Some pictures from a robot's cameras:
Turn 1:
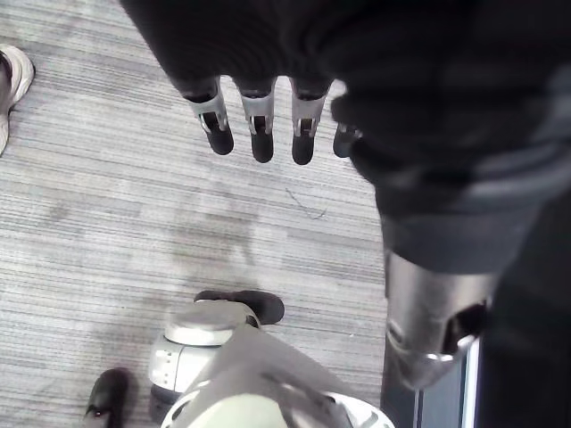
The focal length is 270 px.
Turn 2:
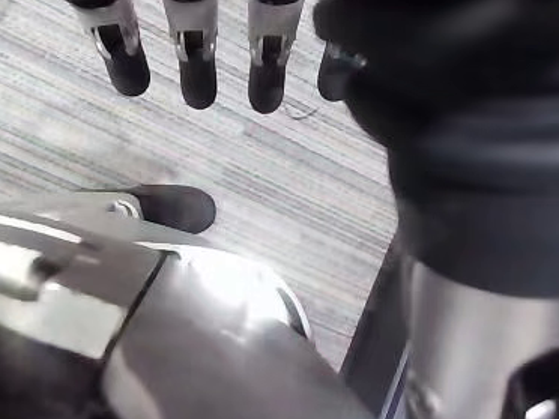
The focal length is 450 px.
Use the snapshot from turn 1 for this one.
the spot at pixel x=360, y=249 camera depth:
0.597m
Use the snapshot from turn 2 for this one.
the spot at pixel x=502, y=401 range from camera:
0.086m
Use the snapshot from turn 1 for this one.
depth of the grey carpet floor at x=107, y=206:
0.537m
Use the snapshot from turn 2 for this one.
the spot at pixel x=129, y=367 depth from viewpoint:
0.104m
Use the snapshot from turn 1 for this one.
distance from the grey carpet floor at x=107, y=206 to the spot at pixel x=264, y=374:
0.535m
